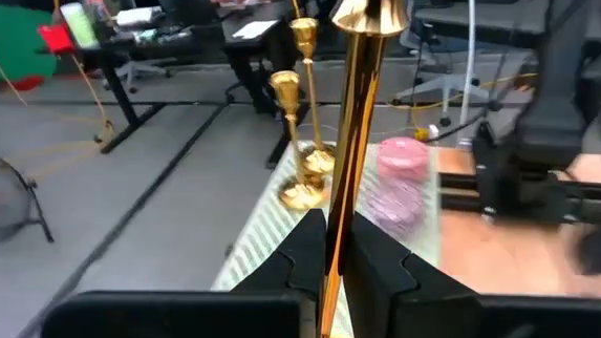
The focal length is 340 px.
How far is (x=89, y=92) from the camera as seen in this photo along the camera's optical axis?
351.3 cm

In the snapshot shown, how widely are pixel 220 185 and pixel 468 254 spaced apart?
5.530ft

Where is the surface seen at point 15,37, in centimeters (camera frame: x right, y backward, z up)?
(-311.8, -363.7, 143.8)

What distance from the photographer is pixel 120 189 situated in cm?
211.9

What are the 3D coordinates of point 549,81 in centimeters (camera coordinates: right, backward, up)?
(32.8, -44.4, 11.6)

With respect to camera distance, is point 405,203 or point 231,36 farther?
point 231,36

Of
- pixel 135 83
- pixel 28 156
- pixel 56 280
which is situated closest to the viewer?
pixel 56 280

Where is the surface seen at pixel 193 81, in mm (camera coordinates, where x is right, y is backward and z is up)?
(-1068, -3365, 874)

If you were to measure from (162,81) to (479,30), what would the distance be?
10.826 ft

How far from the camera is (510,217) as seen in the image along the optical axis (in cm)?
53.5

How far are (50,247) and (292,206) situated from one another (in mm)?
1936

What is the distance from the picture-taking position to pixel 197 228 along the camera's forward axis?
1766mm

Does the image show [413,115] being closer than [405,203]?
No

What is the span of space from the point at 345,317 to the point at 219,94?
2.939m

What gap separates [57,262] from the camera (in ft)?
5.569

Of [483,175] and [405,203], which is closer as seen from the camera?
[405,203]

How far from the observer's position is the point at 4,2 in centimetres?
362.7

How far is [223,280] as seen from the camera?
35.3 cm

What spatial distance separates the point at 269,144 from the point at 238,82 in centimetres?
109.1

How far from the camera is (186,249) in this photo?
1.658 metres

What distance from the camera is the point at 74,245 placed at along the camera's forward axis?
5.824 feet

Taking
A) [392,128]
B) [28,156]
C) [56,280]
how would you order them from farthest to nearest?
[28,156] > [392,128] > [56,280]

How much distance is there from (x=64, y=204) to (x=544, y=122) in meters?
2.417
